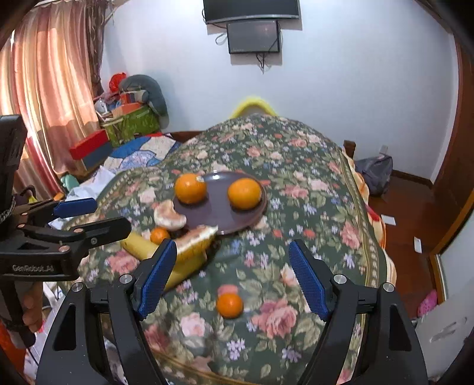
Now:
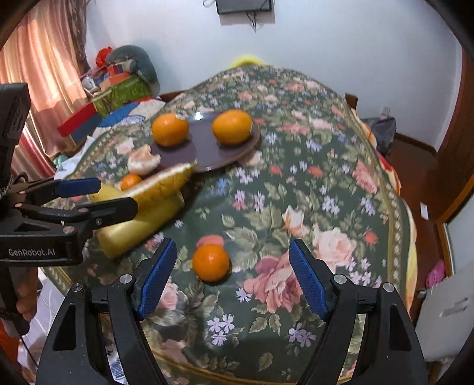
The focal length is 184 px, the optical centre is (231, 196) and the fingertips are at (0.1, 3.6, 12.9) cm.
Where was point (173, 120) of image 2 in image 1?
[194, 183]
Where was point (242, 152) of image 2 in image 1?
[252, 219]
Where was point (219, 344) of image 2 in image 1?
[234, 358]
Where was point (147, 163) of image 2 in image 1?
[175, 223]
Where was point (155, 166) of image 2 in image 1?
[182, 226]
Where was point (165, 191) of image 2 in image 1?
[196, 253]
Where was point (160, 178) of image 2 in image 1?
[192, 243]
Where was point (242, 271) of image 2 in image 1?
[250, 310]
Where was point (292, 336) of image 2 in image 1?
[284, 354]
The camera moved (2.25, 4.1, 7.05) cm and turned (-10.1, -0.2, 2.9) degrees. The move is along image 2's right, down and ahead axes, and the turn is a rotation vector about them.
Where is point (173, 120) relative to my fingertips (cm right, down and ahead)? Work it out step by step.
Same point in image 1: (194, 183)
Lens distortion: too large to triangulate
Depth by eye: about 27.6 cm
Right of the camera: about -9.6 cm
Down from the camera: about -12.6 cm
Offset = (right, down, depth) - fingertips = (-9.6, -12.6, 27.6) - (0.1, 3.6, 12.9) = (-9.7, -16.2, 14.7) cm
Would closing now pinch that exact spot? no
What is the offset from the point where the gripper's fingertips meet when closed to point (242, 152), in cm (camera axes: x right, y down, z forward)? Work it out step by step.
Same point in image 1: (252, 219)
Lens distortion: small
Without the rotation = (252, 219) rotated by (10.1, 0.2, -2.9) degrees = (253, 185)
Parallax in y = 185 - 152 = 33 px
Pixels from centre = 185 - 196 = -11 px
Depth = (focal length * move down - pixels from centre * move ahead) / parallax = (184 * 4.1 - (-11) * 7.05) / 33 = (754.4 - (-77.55)) / 33 = 831.95 / 33 = 25.2 cm
Right of the camera = (x - centre x) * depth / focal length = (242 - 231) * 25.2 / 184 = 1.5 cm
Down from the camera = (y - centre y) * depth / focal length = (152 - 196) * 25.2 / 184 = -6.0 cm
Offset = (right, down, depth) - fingertips = (1.5, -6.0, 25.2) - (0.1, 3.6, 12.9) = (1.4, -9.6, 12.3) cm
Would closing now pinch that exact spot? no
